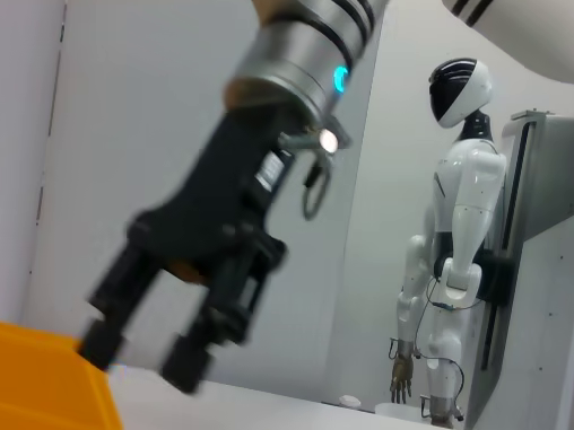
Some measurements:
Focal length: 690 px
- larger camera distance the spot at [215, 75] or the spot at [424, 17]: The spot at [424, 17].
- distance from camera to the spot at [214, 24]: 33.5 inches.
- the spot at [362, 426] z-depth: 30.6 inches.
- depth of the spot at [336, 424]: 30.2 inches.
